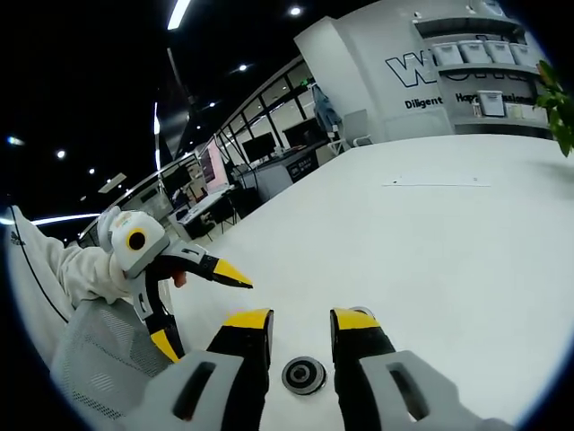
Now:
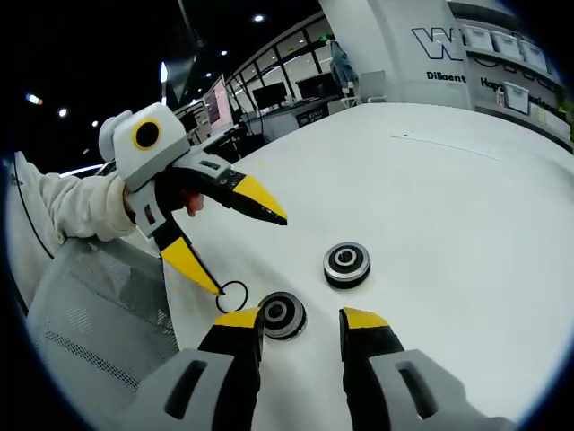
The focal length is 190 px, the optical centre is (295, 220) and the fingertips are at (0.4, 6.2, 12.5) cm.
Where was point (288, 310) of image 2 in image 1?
[310, 372]
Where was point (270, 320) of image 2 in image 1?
[295, 380]
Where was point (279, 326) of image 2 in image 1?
[303, 385]
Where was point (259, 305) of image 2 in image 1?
[284, 370]
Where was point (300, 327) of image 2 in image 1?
[321, 384]
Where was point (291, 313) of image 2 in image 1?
[314, 375]
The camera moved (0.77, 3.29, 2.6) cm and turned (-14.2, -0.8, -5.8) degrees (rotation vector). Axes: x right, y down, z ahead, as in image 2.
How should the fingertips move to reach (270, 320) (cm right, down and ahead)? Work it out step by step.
Same point in image 1: (295, 380)
Lens distortion: too large to triangulate
Depth by eye ≈ 13.6 cm
Right of the camera ≈ -2.0 cm
Down from the camera ≈ 7.9 cm
From the fingertips = (right, down, depth) − fingertips = (-2.0, 7.9, 13.6) − (0.4, 6.2, 12.5) = (-2.4, 1.7, 1.1) cm
Would the fingertips close on that exact spot? maybe
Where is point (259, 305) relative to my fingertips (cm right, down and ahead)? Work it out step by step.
Same point in image 1: (284, 370)
Lens distortion: too large to triangulate
Depth by eye ≈ 15.1 cm
Right of the camera ≈ -3.1 cm
Down from the camera ≈ 7.4 cm
From the fingertips = (right, down, depth) − fingertips = (-3.1, 7.4, 15.1) − (0.4, 6.2, 12.5) = (-3.5, 1.2, 2.6) cm
Would the fingertips close on that exact spot? no
